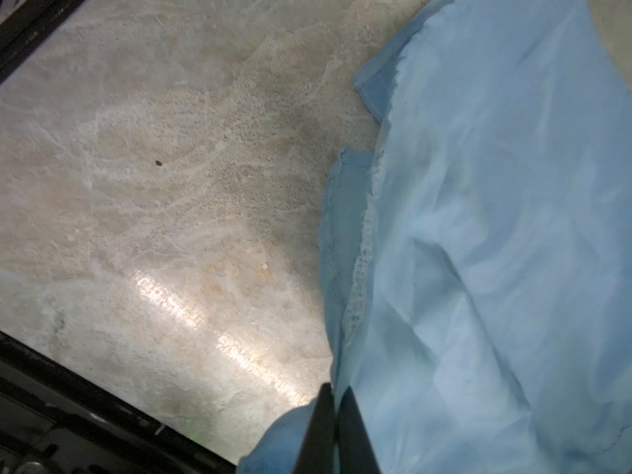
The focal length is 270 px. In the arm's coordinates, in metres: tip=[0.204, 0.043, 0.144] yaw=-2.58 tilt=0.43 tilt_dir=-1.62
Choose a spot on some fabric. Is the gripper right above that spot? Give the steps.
Fabric: pixel (517, 280)
Spot straight below the gripper: (286, 287)
Gap right in the picture ≈ 0.233 m
Gap up in the picture ≈ -0.005 m (measured parallel to the ground, though from here the point appears above the landing spot)
Picture right, in the arm's axes = (cos(yaw), sin(yaw)) = (cos(-2.58), sin(-2.58)) = (-0.846, -0.533)
Picture up, in the arm's axes = (-sin(yaw), cos(yaw)) = (0.533, -0.846)
Move = gap right × picture right + gap up × picture up = 0.233 × (-0.846, -0.533) + (-0.005) × (0.533, -0.846) = (-0.200, -0.120) m
Goal = tip + move = (0.204, 0.043) + (-0.200, -0.120) = (0.004, -0.077) m
Distance to move = √((-0.200)² + (-0.120)²) = 0.233 m
Lined up (within 0.02 m)? 0.233 ≥ 0.02, so no
